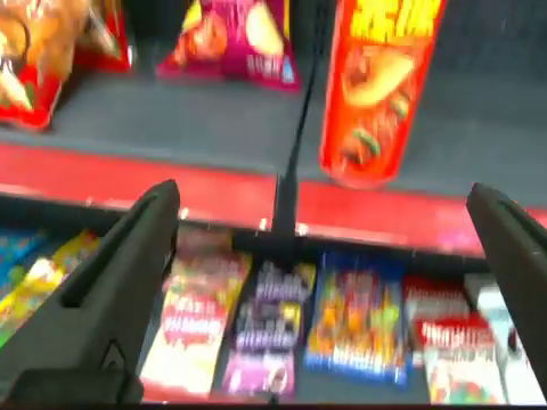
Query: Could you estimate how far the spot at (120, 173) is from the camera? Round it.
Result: That's 12 inches.
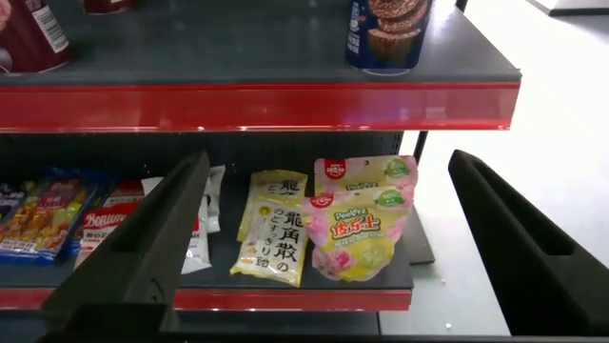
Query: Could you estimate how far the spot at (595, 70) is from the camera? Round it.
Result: That's 80 inches.
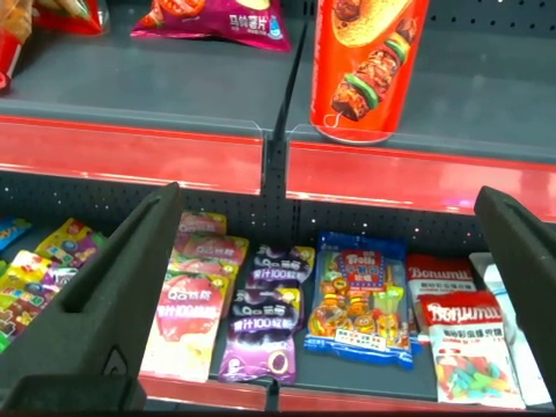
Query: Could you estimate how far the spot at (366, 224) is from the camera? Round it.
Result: That's 27 inches.
